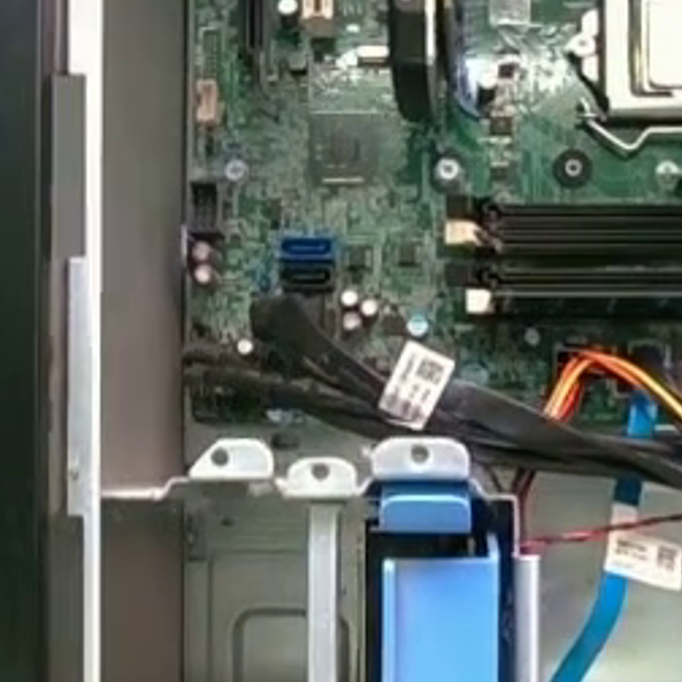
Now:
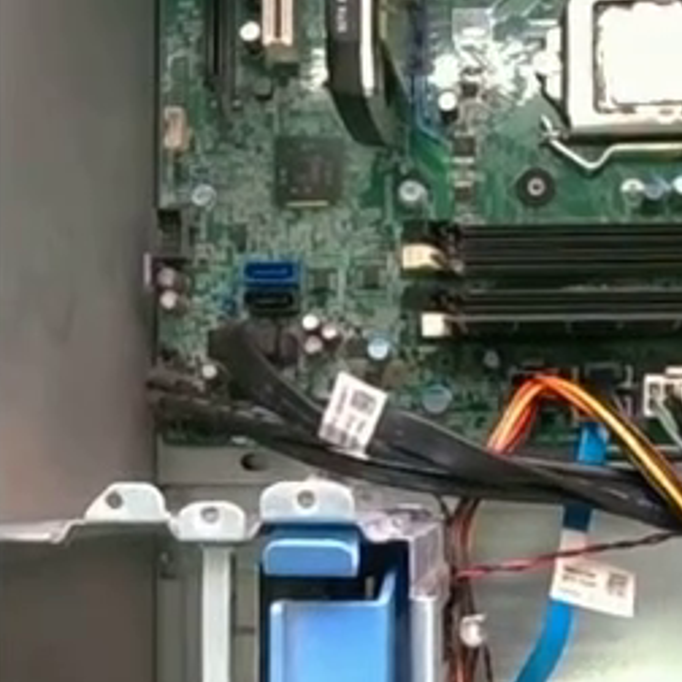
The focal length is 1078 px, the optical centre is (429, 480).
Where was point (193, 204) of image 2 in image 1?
[226, 178]
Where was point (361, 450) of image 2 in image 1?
[422, 421]
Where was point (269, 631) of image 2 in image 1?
[381, 589]
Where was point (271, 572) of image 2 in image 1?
[385, 528]
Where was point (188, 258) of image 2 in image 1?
[221, 233]
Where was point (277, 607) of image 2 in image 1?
[389, 564]
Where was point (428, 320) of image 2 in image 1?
[473, 296]
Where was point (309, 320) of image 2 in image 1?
[349, 296]
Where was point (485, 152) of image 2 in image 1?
[522, 132]
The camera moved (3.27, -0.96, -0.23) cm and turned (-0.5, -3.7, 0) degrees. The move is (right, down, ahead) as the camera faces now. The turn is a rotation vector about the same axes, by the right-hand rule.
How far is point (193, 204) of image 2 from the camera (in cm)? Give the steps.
Match in image 1: (226, 178)
Lens distortion: small
Without the rotation = (226, 178) rotated by (0.5, 3.7, 0) degrees = (297, 171)
Shift in x = 297 − 193 = 104 px
Pixels from centre = 297 − 429 = -132 px
Depth = (focal length × move right − pixels from centre × move ahead) ÷ shift = (1078 × 3.27 − (-132) × (-0.23)) ÷ 104 = (3525.06 − 30.36) ÷ 104 = 3494.7 ÷ 104 = 33.6 cm
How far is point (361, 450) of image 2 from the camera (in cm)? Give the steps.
Match in image 1: (422, 421)
Lens distortion: small
Without the rotation = (422, 421) rotated by (0.5, 3.7, 0) degrees = (492, 411)
Shift in x = 492 − 361 = 131 px
Pixels from centre = 492 − 429 = 63 px
Depth = (focal length × move right − pixels from centre × move ahead) ÷ shift = (1078 × 3.27 − 63 × (-0.23)) ÷ 131 = (3525.06 − (-14.49)) ÷ 131 = 3539.55 ÷ 131 = 27.0 cm
